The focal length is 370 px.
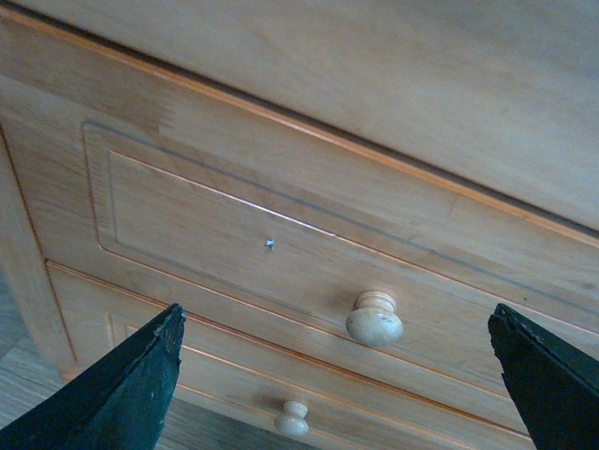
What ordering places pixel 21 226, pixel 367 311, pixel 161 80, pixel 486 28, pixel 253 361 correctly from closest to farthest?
pixel 486 28 < pixel 161 80 < pixel 367 311 < pixel 21 226 < pixel 253 361

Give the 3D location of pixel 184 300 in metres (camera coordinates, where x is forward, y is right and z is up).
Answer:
(0.219, -0.068, -0.042)

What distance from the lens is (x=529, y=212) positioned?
0.132 m

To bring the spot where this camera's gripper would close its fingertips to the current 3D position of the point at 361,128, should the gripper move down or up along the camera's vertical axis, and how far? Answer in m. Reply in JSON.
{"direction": "up", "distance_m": 0.056}

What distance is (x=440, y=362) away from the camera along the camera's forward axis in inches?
7.97

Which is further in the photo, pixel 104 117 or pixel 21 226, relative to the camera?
pixel 21 226

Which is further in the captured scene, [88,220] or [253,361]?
[253,361]

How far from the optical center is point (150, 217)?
0.582 ft

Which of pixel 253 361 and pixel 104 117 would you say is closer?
pixel 104 117

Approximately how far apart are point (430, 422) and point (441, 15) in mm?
253

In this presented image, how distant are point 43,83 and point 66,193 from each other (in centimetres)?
5.7

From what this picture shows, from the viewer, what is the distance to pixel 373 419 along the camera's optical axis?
0.276m

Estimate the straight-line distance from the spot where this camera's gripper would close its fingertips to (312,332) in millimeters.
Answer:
116

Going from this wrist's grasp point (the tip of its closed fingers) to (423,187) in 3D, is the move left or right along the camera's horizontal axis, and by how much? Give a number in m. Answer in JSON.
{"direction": "right", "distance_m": 0.036}

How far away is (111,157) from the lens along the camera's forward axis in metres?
0.158

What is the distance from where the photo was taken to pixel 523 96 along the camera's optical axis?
0.108 metres

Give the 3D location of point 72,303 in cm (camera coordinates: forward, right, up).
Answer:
(25.6, -15.8, -5.1)

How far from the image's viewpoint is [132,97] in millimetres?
136

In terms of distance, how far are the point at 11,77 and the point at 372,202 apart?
14.6 cm

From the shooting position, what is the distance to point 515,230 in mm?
136

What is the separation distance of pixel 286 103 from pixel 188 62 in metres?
0.035

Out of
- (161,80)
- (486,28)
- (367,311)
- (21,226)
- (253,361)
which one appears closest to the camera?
(486,28)

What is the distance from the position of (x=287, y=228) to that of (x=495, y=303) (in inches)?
3.84

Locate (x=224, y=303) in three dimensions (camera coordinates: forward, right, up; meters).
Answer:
(0.212, -0.043, -0.042)

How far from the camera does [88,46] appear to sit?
126 mm

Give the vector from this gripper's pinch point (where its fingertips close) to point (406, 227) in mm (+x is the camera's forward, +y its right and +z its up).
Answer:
(46, 34, 23)

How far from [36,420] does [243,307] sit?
150 millimetres
